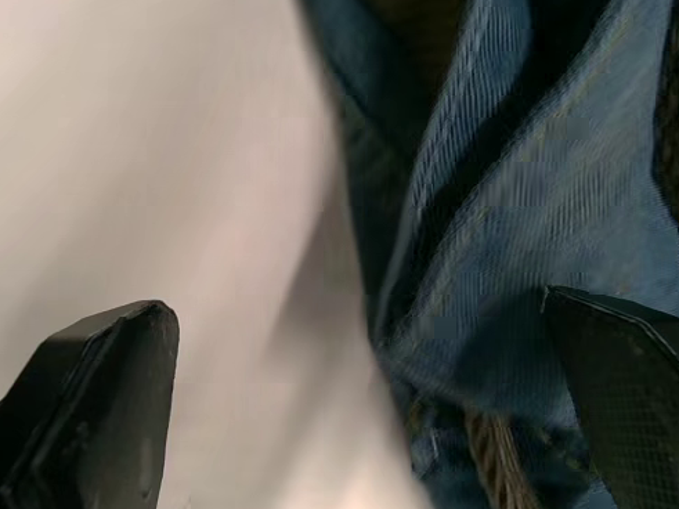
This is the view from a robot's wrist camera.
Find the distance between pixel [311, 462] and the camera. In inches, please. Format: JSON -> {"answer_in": 5.2}
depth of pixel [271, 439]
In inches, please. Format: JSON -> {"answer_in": 5.1}
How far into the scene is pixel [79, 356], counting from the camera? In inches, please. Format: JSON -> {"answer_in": 2.6}
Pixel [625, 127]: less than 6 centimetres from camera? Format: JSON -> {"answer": false}
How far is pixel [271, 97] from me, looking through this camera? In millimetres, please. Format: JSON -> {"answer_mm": 156}
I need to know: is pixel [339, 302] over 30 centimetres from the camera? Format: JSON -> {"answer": false}
